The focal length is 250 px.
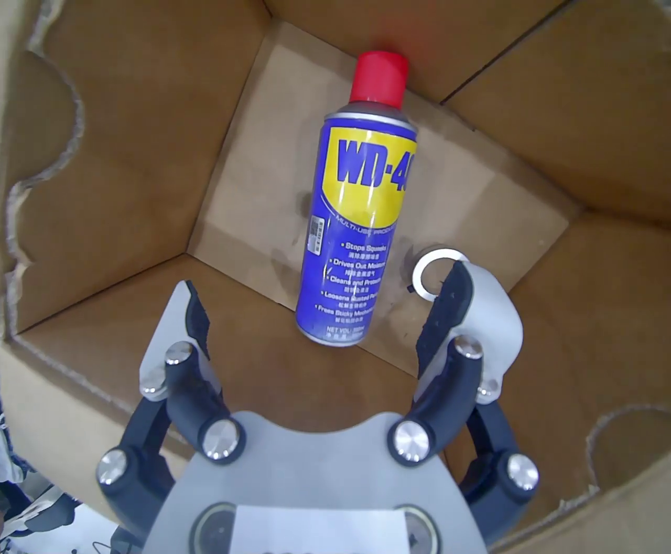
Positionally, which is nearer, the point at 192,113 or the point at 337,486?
the point at 337,486

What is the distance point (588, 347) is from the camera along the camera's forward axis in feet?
0.465

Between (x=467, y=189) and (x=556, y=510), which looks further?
(x=467, y=189)

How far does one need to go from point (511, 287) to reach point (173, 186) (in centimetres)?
29.8

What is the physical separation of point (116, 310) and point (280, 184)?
0.496 ft

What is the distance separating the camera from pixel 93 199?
0.127 m

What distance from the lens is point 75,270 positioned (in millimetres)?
138

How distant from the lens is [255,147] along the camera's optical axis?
20.9 cm

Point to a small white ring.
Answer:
(433,267)

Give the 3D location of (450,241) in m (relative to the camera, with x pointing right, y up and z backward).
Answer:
(0.107, 0.023, -0.217)

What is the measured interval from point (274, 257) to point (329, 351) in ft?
0.337

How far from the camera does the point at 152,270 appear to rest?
0.206 meters

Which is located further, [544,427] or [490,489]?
[544,427]

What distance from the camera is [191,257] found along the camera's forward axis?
0.245m

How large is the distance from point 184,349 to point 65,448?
14.0cm

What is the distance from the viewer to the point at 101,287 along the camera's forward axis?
16.3 centimetres

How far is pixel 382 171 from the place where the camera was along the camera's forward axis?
0.475 feet

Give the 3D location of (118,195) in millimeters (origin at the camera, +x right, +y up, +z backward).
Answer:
(-122, 41, -140)
